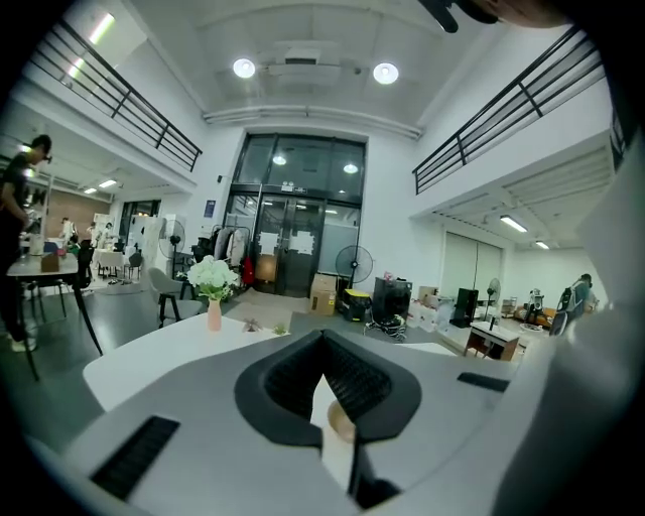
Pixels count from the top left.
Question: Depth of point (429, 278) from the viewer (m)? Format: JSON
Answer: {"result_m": 3.66}

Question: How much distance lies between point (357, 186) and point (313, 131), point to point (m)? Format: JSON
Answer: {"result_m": 2.10}

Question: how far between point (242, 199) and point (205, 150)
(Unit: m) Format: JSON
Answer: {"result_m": 2.17}

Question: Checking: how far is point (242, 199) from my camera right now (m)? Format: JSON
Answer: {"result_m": 3.89}

